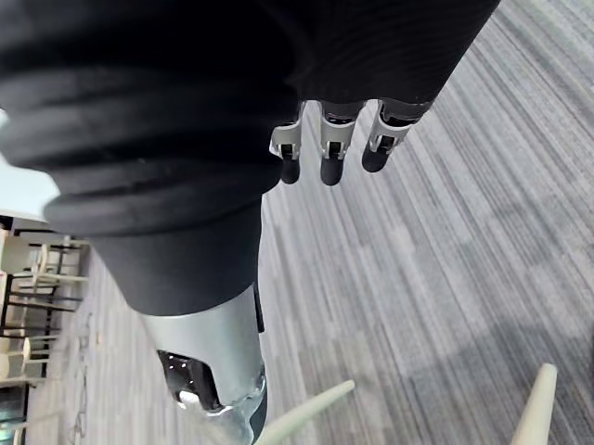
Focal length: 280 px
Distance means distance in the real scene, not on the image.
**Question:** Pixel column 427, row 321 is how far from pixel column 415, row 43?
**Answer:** 671mm

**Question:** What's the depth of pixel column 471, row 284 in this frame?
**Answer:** 579mm

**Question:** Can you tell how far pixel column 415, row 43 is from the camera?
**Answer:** 66mm

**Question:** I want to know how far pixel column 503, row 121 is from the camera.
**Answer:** 584mm

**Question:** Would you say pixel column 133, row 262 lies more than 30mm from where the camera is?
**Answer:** yes

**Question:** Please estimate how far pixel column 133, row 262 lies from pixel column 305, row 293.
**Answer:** 868mm

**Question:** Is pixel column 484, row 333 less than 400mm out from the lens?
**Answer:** no

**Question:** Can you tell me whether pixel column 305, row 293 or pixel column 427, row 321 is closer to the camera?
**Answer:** pixel column 427, row 321

